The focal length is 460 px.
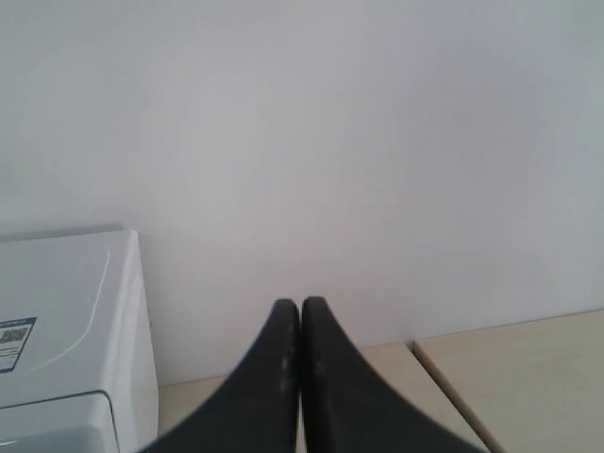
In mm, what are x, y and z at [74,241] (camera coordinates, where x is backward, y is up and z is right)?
(-507, -37, -244)

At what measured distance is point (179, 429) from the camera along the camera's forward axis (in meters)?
0.064

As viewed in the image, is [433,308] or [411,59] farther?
[433,308]

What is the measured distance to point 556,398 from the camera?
61.6cm

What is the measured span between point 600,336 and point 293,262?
0.513 m

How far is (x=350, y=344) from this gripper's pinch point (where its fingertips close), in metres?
0.030

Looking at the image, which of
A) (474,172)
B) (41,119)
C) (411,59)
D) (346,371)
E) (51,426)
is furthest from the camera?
(474,172)

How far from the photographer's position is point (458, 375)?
0.663 meters

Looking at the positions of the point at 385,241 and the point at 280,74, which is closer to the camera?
the point at 280,74

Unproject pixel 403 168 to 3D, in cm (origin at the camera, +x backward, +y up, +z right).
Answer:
(-62.1, 5.1, 13.8)

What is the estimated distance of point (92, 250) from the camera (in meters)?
0.482

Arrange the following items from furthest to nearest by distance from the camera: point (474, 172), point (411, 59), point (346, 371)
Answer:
point (474, 172) > point (411, 59) > point (346, 371)

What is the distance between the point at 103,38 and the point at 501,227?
0.583m

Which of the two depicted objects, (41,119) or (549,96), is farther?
(549,96)

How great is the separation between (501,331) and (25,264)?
0.681 metres

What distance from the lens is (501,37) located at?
0.584m

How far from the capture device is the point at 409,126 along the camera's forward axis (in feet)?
1.969

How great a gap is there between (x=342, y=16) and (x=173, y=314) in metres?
0.429

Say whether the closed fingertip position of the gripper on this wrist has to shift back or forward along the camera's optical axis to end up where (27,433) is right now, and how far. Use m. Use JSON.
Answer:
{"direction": "forward", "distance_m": 0.143}

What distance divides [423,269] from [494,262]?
118mm

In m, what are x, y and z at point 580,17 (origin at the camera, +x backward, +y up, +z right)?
(-0.600, 0.242, 0.359)

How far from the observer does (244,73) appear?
528 millimetres

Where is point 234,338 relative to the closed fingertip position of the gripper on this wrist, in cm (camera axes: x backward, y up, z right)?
(-54.0, -15.4, -9.2)

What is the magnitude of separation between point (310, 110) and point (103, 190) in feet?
0.847

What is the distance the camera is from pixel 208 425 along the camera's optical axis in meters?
0.065

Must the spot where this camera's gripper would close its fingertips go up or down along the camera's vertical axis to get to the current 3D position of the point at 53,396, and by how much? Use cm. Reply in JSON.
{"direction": "down", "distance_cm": 8.4}

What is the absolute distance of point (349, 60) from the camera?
1.807ft
